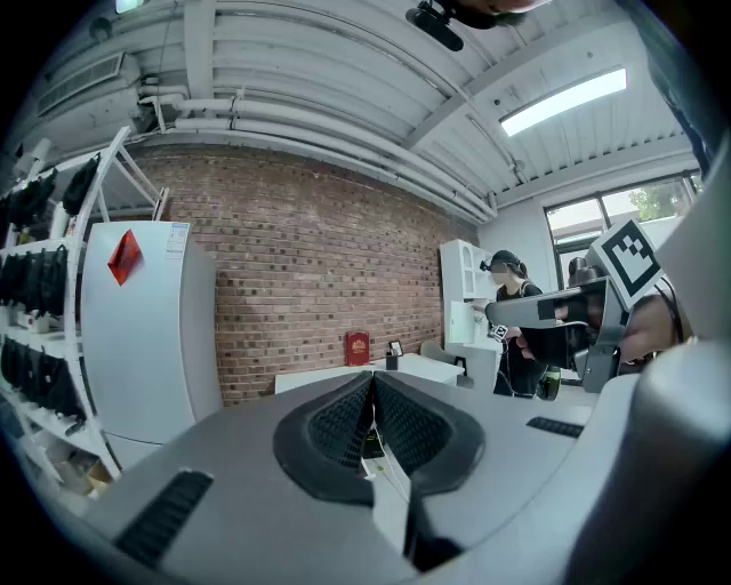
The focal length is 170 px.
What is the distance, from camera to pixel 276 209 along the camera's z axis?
1.125 meters

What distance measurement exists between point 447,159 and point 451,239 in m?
1.028

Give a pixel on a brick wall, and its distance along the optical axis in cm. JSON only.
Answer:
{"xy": [298, 275], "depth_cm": 119.4}

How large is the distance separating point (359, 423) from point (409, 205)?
2.101m

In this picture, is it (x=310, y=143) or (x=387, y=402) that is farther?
(x=310, y=143)

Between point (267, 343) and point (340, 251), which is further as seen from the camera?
point (340, 251)

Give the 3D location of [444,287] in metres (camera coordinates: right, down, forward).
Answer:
(0.912, -0.090, 1.871)

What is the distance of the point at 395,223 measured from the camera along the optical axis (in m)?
1.674

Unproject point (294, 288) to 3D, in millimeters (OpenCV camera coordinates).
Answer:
(-505, -48, 1176)

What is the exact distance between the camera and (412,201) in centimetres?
184.1

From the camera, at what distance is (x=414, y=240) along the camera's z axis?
1.787 m

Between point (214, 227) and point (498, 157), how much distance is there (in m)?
3.011

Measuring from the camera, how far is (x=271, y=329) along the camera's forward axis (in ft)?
3.554

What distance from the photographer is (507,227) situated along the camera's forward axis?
2201 millimetres

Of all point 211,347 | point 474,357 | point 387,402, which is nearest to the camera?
point 387,402

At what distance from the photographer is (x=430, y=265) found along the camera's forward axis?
1891mm

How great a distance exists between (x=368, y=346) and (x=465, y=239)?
7.312ft

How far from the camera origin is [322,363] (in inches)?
48.78
